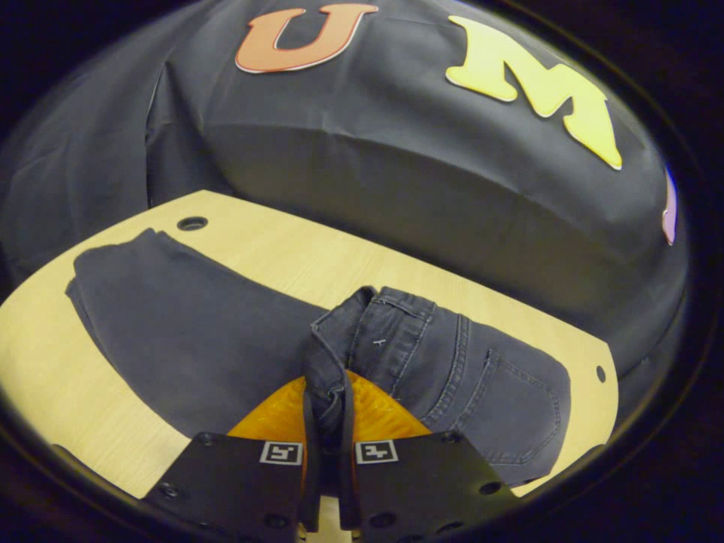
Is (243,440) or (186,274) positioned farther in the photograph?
(186,274)

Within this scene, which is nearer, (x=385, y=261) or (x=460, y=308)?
(x=460, y=308)

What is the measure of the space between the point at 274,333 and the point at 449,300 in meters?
0.26

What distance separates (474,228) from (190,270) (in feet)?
1.36

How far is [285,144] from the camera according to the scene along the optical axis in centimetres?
36.1

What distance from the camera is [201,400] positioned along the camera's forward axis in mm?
115

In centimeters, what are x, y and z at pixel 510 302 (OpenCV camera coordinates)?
(28.4, 6.3, 39.3)

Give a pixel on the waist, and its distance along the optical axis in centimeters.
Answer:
(415, 340), 19.7 centimeters

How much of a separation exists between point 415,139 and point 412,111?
5.5 cm

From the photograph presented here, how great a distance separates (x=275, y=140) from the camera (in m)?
0.36

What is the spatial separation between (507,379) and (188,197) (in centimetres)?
65.0

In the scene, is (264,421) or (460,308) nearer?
(264,421)

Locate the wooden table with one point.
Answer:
(46, 370)

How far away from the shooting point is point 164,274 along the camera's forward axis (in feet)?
0.65

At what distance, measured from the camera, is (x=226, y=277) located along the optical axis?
231mm

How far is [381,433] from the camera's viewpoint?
75mm

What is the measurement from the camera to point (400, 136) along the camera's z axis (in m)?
0.32

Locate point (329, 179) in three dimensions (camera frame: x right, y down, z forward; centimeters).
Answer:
(-5.2, -18.1, 38.9)

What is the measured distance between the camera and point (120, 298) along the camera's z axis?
148 millimetres
